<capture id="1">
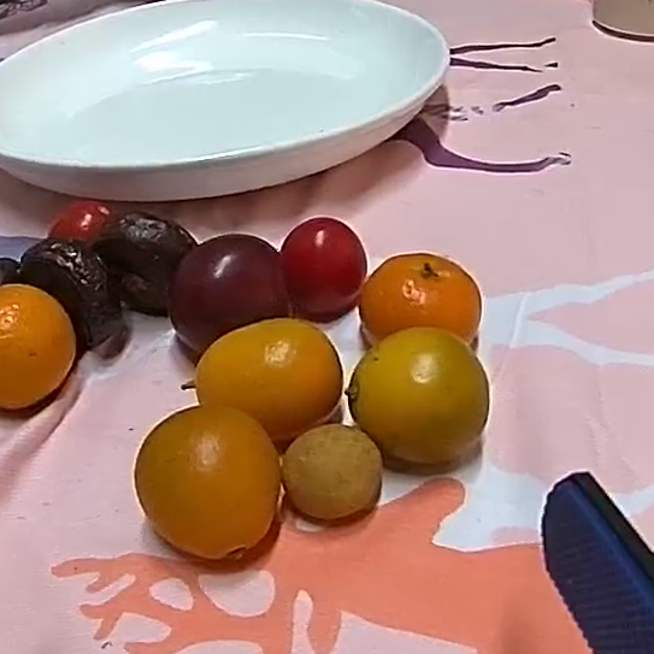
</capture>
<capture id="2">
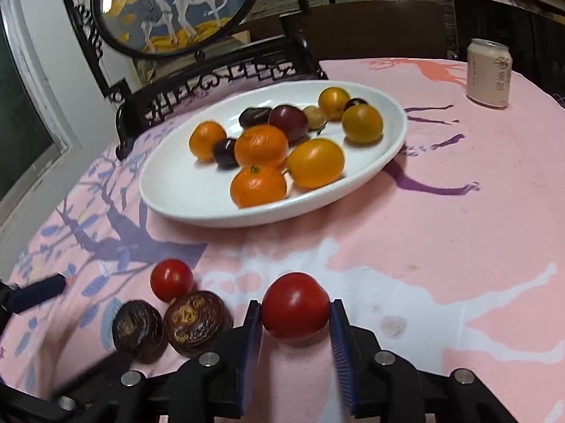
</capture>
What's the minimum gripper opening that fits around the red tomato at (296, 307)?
32 millimetres.
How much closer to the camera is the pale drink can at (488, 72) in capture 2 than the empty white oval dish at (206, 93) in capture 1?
190 millimetres.
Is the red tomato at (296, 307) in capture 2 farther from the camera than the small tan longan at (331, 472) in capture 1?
No.
